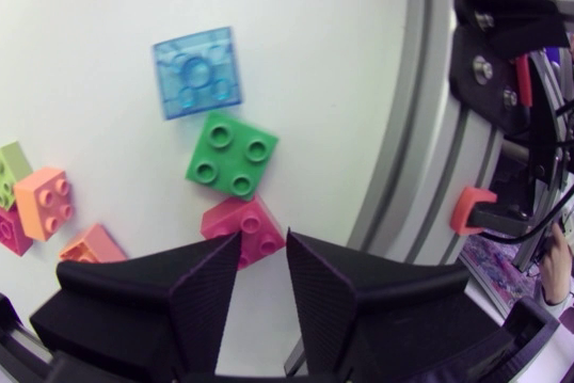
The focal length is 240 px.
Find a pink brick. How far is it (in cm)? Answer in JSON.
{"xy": [241, 226], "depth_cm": 10.5}
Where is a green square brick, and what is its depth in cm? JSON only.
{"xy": [230, 156], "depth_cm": 10.0}
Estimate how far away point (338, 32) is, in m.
0.104
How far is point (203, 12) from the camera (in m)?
0.094
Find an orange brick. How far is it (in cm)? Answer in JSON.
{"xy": [93, 245], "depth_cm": 10.4}
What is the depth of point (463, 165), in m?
0.095
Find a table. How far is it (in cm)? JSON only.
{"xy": [69, 64], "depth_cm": 9.1}
